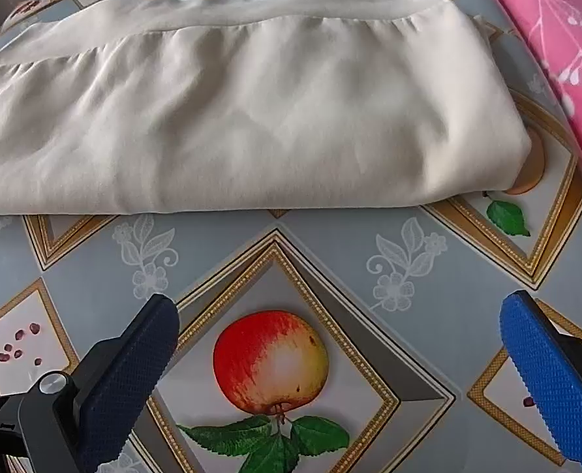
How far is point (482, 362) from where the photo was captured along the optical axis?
183 mm

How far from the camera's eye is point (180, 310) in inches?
8.21

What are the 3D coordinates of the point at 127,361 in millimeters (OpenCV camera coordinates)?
(-38, 29, 83)

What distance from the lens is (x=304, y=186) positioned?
213mm

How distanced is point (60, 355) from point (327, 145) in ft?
0.641

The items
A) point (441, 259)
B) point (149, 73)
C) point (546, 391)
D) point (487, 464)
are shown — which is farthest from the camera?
point (149, 73)

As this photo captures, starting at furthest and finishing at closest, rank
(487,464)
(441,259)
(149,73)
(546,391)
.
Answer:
(149,73) → (441,259) → (487,464) → (546,391)

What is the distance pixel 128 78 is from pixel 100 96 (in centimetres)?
2.6

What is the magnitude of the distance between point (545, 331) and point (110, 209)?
221 mm

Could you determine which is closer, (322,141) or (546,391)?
(546,391)

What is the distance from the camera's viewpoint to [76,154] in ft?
0.751

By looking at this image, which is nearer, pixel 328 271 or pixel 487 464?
pixel 487 464

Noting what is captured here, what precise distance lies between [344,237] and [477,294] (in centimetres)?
8.2

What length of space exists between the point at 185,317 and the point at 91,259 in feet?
0.247

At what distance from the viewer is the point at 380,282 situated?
0.212 m

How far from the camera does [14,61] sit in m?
0.314

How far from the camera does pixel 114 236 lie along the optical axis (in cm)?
23.4

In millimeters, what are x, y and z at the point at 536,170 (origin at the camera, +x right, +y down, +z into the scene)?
(160, -40, 225)

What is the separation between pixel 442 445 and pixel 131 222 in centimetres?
21.5

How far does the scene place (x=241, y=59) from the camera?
10.72 inches

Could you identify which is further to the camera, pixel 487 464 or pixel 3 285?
pixel 3 285

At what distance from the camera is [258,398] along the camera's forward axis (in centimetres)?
18.2

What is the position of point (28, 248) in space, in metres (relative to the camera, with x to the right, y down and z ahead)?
(-0.180, 0.014, 0.231)
